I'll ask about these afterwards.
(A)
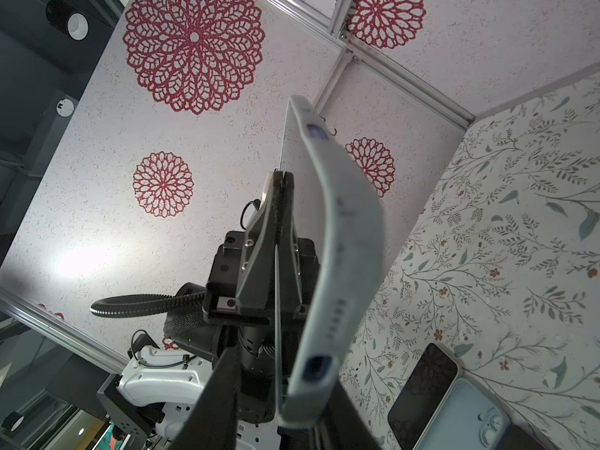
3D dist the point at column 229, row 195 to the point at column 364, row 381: 521 millimetres
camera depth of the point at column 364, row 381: 549 millimetres
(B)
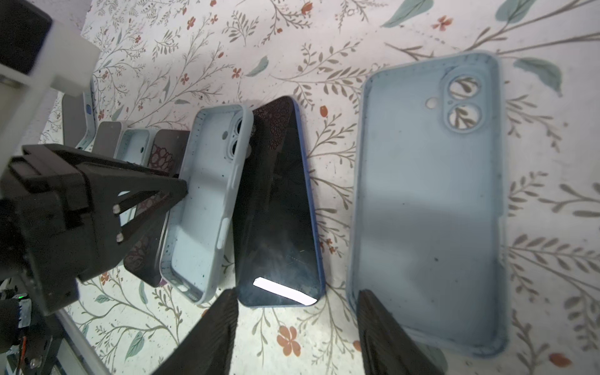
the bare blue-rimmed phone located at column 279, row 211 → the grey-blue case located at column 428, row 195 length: 98 millimetres
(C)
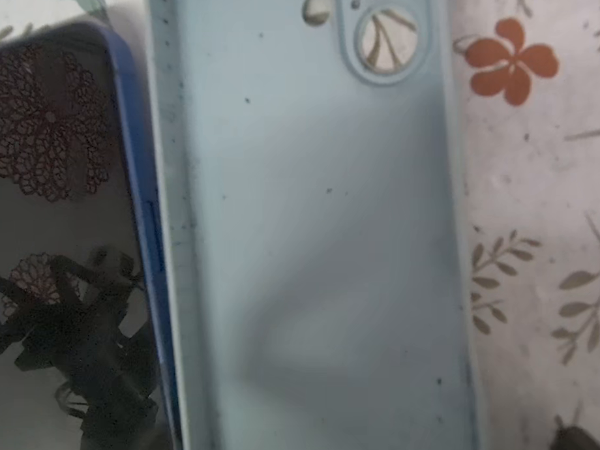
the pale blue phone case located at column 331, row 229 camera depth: 111 millimetres
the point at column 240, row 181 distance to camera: 119 millimetres
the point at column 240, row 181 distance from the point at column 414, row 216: 47 millimetres
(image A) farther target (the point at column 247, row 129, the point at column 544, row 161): the point at column 247, row 129
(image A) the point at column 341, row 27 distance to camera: 643 millimetres
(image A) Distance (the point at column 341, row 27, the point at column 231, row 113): 349 millimetres
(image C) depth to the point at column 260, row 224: 118 millimetres
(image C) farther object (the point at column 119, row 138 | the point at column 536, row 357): the point at column 119, row 138
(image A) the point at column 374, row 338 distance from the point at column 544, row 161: 427 millimetres
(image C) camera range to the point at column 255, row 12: 115 millimetres
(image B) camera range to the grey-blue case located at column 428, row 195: 125 millimetres
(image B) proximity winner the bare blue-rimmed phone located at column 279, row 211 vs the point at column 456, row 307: the point at column 456, row 307
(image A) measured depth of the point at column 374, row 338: 593 millimetres
